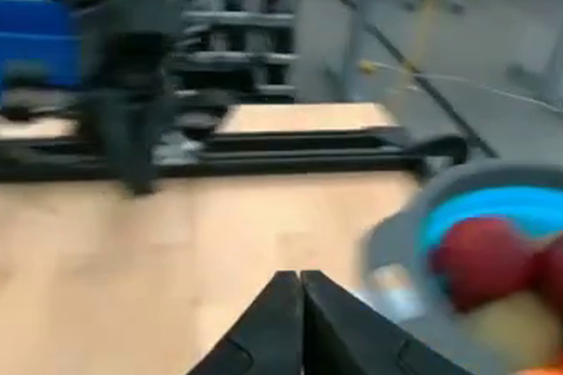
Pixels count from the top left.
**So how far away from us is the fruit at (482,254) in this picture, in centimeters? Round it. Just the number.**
27

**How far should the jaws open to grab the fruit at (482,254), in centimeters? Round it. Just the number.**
5

